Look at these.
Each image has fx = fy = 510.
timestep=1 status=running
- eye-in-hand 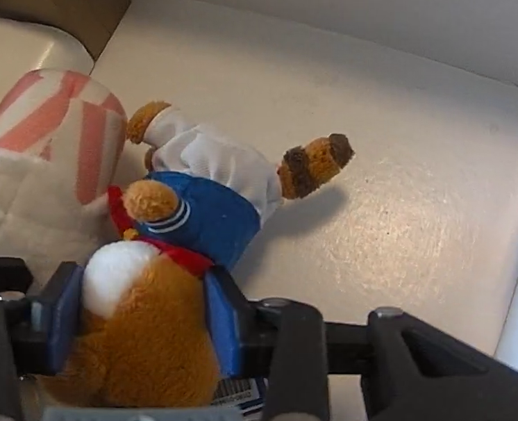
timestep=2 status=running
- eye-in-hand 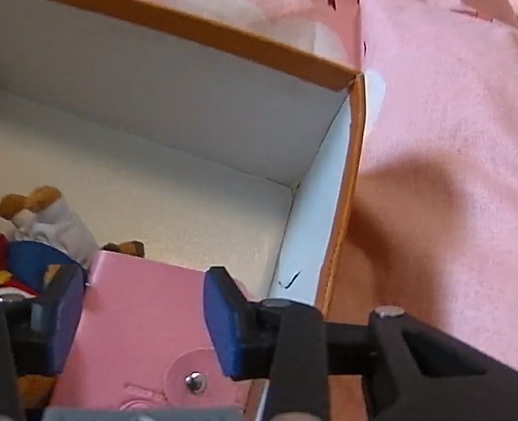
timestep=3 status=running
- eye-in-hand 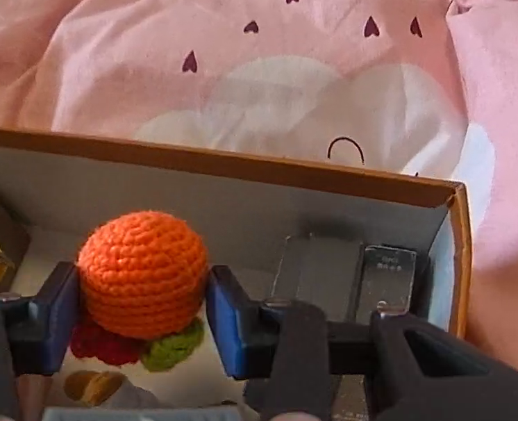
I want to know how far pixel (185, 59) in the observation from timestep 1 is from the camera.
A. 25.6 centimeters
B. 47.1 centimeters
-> A.
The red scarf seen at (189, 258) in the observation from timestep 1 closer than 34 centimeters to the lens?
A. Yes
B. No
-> A.
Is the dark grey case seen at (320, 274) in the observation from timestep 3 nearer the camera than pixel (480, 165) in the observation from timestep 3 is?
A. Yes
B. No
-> A.
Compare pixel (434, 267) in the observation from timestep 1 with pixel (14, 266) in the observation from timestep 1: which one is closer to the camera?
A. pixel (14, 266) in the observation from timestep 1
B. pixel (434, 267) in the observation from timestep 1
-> A.
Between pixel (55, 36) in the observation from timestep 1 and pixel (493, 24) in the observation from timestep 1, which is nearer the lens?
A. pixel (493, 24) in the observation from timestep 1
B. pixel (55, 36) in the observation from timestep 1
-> A.
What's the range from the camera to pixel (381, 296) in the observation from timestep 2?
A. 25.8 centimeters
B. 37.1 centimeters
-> A.
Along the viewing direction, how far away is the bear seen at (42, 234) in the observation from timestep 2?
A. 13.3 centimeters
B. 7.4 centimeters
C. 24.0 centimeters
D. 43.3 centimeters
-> C.
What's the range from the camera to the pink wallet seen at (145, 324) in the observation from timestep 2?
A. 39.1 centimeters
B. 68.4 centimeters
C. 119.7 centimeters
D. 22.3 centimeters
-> D.
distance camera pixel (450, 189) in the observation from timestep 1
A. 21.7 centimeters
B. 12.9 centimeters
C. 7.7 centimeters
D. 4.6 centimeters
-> A.
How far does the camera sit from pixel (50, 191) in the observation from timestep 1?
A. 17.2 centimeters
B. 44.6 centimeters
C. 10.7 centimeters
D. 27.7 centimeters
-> A.
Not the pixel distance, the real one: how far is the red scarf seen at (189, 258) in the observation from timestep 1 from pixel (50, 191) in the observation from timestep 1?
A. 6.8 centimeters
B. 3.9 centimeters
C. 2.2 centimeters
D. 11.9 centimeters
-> A.
